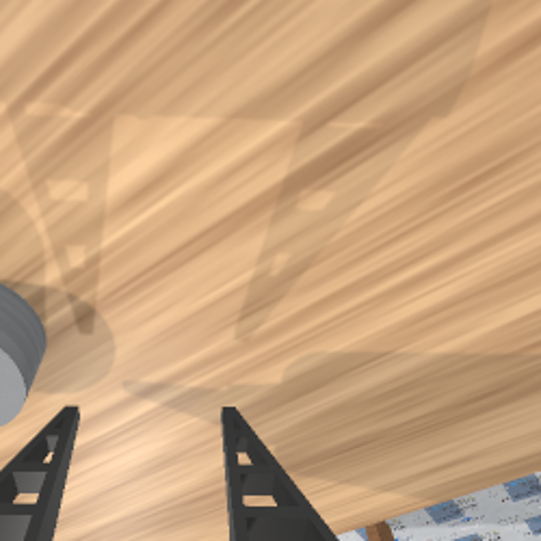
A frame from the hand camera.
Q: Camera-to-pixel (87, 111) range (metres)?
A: About 0.096m.
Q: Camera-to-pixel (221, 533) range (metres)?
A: About 0.185m.
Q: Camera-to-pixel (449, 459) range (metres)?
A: About 0.172m.
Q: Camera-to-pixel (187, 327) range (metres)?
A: About 0.129m.
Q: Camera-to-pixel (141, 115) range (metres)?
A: About 0.098m.
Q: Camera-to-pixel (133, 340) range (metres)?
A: About 0.128m.
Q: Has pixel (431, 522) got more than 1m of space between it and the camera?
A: Yes.
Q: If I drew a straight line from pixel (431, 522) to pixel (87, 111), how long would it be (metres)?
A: About 1.656m.
